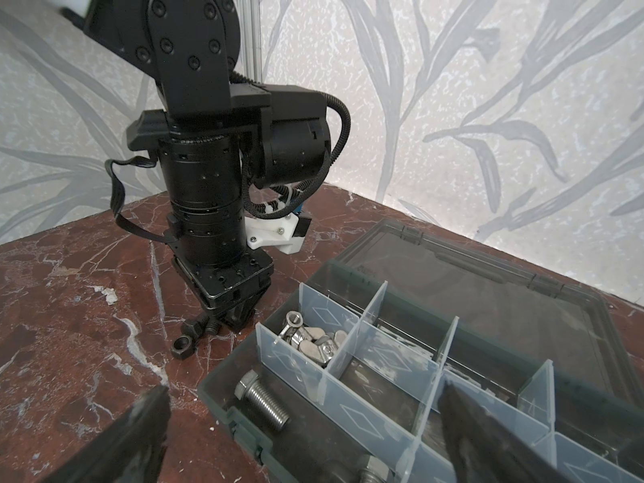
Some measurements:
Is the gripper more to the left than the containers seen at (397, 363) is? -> Yes
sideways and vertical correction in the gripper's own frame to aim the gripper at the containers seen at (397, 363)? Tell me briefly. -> You'd move 9.0 centimetres right and 11.6 centimetres down.
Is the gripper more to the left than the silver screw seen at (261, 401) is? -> No
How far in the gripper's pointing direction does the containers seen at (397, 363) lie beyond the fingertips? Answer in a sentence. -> Only counting the approach direction, the containers seen at (397, 363) is forward of the fingertip plane by 11.3 centimetres.
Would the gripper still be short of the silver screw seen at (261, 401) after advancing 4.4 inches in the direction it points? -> No
